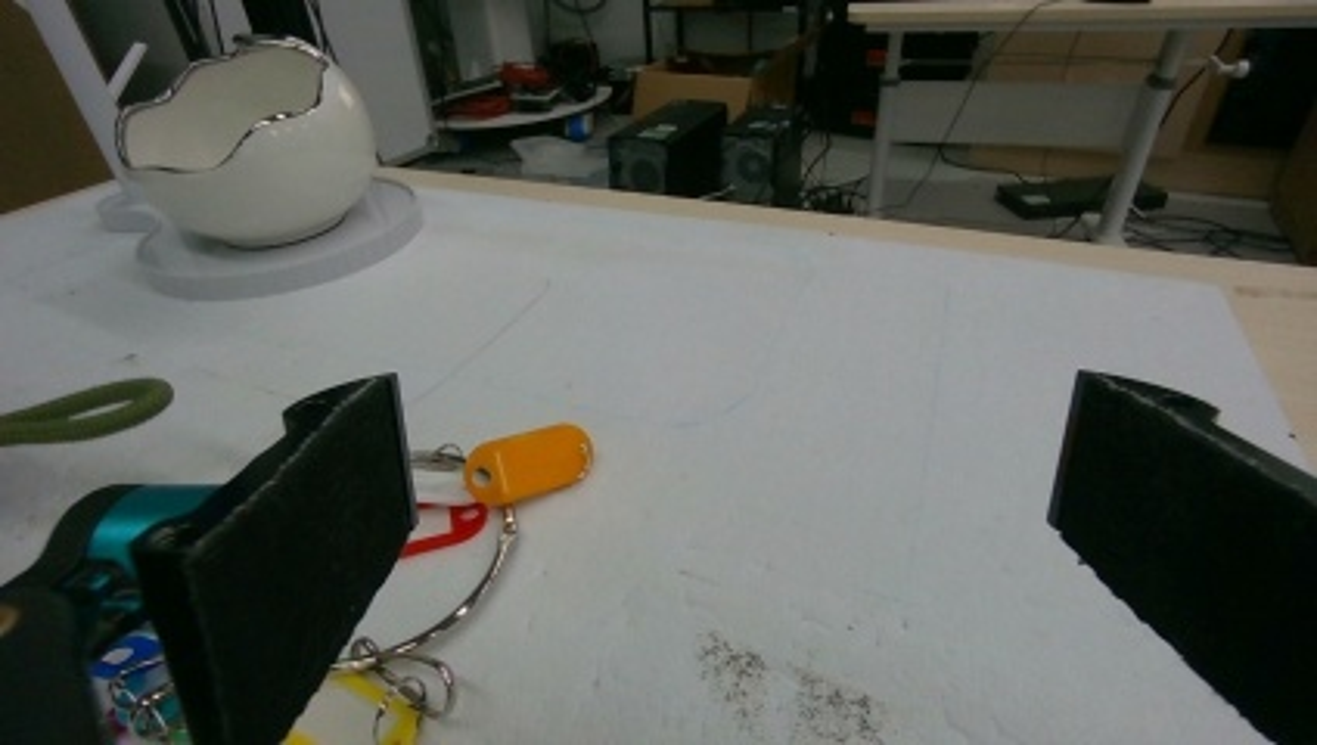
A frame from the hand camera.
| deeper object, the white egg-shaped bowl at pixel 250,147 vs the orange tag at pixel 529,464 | The white egg-shaped bowl |
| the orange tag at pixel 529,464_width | 2 centimetres |
